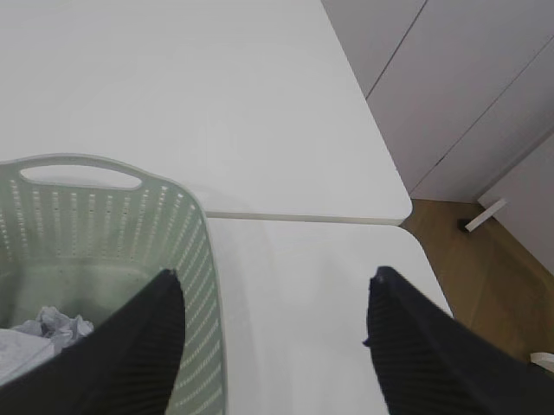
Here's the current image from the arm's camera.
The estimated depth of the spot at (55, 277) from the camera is 305 mm.
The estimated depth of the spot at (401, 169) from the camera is 1387 mm.
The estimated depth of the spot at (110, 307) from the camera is 303 mm.
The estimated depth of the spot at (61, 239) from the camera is 298 mm.
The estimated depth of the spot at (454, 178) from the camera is 1502 mm.
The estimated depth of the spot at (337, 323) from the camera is 355 mm.
